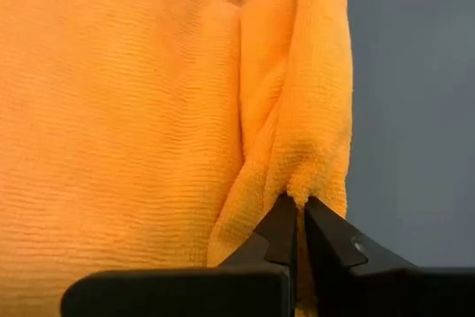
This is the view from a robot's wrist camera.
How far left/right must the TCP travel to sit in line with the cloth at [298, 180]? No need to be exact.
left 1 mm
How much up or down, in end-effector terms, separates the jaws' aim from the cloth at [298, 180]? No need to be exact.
up 15 mm
